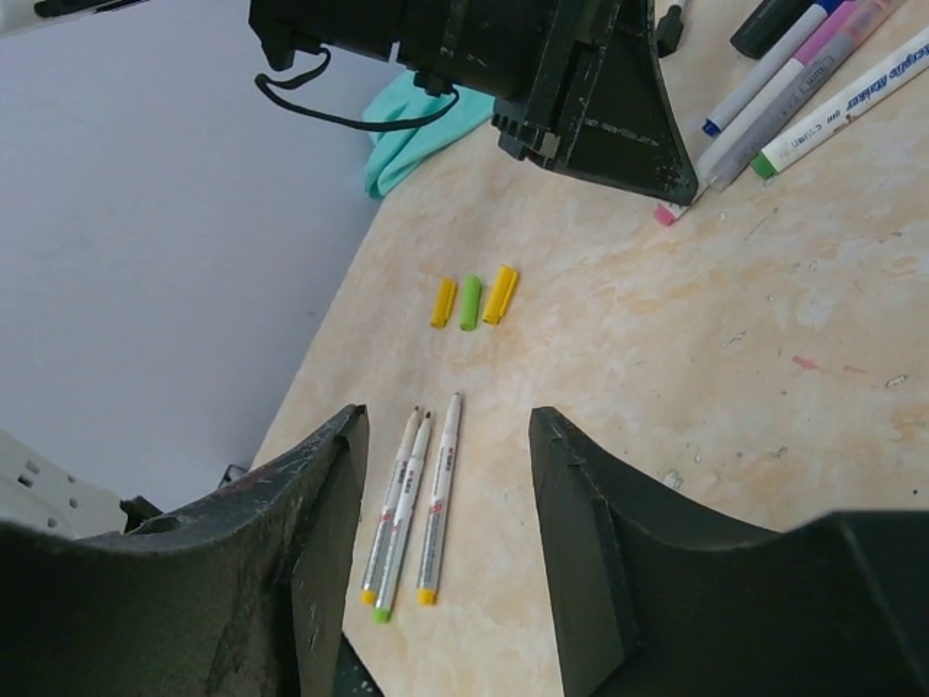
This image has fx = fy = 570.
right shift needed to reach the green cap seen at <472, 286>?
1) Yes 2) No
1
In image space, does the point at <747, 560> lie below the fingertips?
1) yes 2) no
1
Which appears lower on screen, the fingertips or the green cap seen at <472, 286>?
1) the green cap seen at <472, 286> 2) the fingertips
2
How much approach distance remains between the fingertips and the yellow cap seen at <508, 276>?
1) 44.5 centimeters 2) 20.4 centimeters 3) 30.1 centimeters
2
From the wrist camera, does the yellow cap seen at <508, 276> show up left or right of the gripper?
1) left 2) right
2
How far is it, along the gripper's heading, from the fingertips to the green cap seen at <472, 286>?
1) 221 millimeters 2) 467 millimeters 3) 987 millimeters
1
